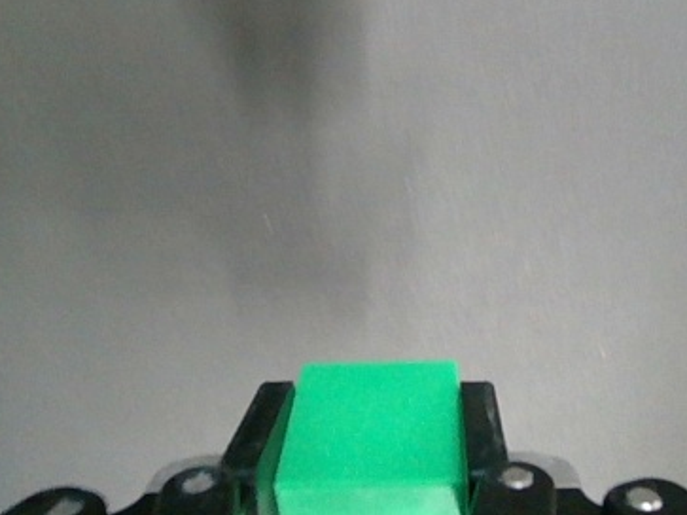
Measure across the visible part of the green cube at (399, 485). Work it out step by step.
Actual span ≈ 3.3 cm
Edge pixels: (277, 489), (466, 484)
Span in pixels = √((466 - 277)² + (489 - 484)²) = 189 px
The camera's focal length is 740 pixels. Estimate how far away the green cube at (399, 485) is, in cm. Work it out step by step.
Depth = focal length × actual span / span in pixels = 740 × 3.3 / 189 = 12.9 cm
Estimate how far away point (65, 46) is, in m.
0.196
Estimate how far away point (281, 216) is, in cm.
22.9
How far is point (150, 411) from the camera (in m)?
0.266
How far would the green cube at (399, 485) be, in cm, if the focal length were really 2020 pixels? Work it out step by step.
Depth = focal length × actual span / span in pixels = 2020 × 3.3 / 189 = 35.3 cm
